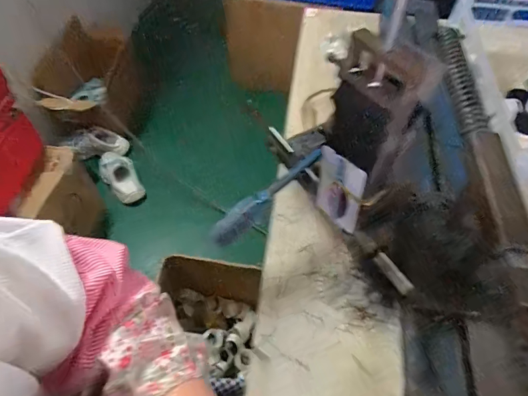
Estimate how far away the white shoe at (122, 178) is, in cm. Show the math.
Edge pixels: (108, 151), (132, 205)
True size across the line of sight ~ 21.5 cm
Size in pixels = sqrt((132 - 108)**2 + (205 - 151)**2) = 59 px
Focal length ~ 380 px
Depth = focal length * true size / size in pixels = 380 * 21.5 / 59 = 138.5 cm
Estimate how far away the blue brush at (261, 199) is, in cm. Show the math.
Edge pixels: (220, 245), (318, 147)
True size across the line of sight ~ 15.7 cm
Size in pixels = sqrt((318 - 220)**2 + (245 - 147)**2) = 139 px
Depth = focal length * true size / size in pixels = 380 * 15.7 / 139 = 42.9 cm
